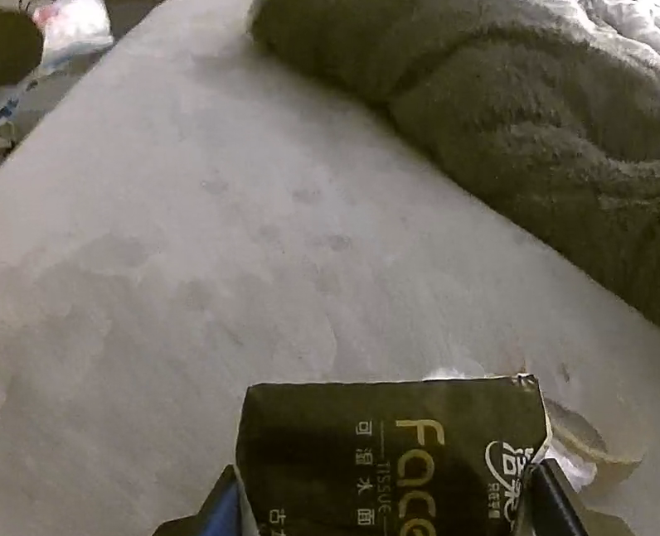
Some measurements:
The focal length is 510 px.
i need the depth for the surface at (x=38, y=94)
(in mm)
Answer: 1182 millimeters
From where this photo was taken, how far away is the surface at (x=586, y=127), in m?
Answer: 0.28 meters
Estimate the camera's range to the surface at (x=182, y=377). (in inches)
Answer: 7 inches
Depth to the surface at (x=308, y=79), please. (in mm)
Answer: 410 millimeters
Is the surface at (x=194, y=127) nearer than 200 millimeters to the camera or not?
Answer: no
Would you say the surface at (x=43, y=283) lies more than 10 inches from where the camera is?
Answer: no
